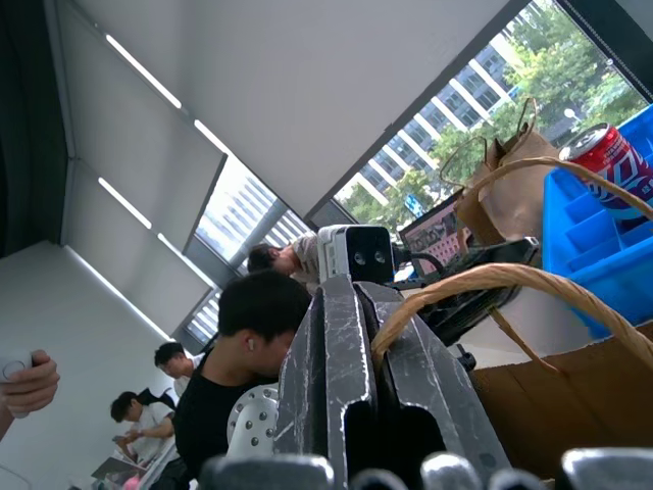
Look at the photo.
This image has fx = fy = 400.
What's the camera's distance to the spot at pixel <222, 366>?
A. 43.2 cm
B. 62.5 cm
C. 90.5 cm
C
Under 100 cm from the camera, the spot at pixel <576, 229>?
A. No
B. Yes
B
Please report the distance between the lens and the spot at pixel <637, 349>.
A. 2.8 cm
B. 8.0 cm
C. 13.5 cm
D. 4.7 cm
B
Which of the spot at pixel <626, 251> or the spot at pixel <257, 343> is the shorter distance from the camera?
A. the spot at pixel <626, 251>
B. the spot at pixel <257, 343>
A
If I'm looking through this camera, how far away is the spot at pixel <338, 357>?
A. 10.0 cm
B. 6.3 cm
B
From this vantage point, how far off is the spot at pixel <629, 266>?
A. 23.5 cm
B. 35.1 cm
B
